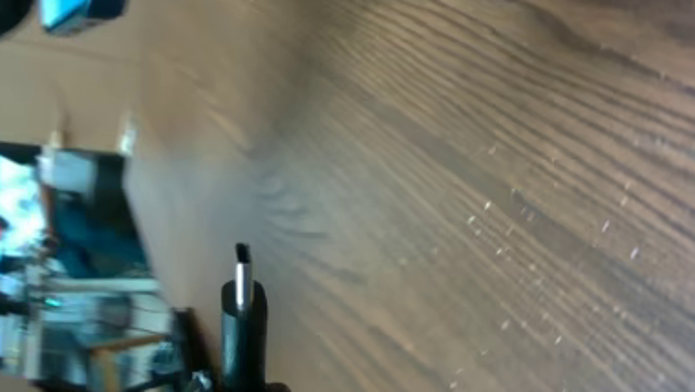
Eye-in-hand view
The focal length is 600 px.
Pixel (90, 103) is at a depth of 83.0 cm.
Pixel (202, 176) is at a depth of 58.0 cm.
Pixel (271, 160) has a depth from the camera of 44.1 cm.
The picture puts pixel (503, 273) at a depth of 24.9 cm.
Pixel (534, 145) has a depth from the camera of 24.1 cm.
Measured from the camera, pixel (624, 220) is 20.9 cm away.
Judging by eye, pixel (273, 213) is 43.3 cm from the camera.
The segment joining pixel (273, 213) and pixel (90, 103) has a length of 53.3 cm.
